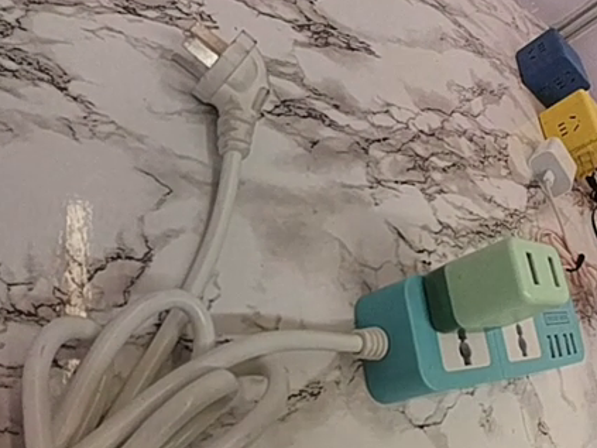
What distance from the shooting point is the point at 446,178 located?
290 millimetres

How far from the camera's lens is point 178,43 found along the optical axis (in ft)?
0.700

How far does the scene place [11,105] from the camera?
0.155m

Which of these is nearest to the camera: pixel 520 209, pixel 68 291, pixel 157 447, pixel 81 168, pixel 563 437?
pixel 157 447

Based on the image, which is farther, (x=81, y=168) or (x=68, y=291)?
(x=81, y=168)

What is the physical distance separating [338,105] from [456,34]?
228 millimetres

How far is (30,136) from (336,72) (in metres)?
0.176

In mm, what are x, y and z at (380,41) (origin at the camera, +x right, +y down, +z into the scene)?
(57, -130, 319)

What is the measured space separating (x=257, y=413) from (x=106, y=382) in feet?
0.161

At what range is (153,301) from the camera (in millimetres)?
131

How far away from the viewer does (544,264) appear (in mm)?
163

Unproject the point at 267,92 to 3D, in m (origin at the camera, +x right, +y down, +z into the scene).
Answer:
(-0.013, -0.055, 0.194)

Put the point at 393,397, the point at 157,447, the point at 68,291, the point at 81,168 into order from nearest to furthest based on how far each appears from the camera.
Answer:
the point at 157,447, the point at 68,291, the point at 81,168, the point at 393,397

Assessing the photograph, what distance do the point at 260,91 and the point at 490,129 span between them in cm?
23.9

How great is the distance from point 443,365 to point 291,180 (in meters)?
0.104

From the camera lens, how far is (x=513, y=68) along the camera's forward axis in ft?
1.540

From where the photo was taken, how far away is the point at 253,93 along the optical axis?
19.3 centimetres

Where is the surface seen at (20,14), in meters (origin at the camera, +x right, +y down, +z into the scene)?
(-0.120, -0.092, 0.170)

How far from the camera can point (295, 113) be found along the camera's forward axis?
0.236 m

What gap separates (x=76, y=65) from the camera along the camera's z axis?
0.177 meters

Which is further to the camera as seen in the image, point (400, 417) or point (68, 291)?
point (400, 417)

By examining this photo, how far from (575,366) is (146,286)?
0.300 metres

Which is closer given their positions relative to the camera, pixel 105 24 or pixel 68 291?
pixel 68 291
